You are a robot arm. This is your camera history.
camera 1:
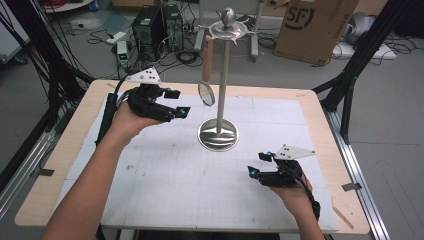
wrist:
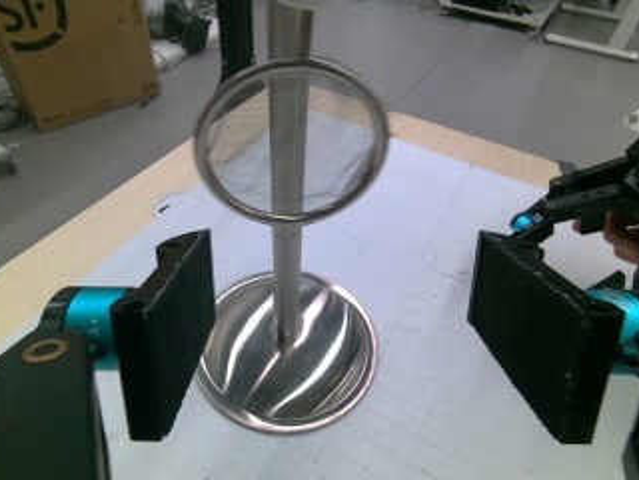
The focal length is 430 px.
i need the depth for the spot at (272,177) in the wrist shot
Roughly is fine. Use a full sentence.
Measured from the camera, the spot at (272,177) in the wrist shot is 18 cm away.
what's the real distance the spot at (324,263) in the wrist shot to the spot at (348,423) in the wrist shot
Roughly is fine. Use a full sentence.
The spot at (324,263) in the wrist shot and the spot at (348,423) in the wrist shot are 15 cm apart.
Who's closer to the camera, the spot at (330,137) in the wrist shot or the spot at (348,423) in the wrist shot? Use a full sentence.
Between the spot at (330,137) in the wrist shot and the spot at (348,423) in the wrist shot, the one that comes first in depth is the spot at (330,137) in the wrist shot.
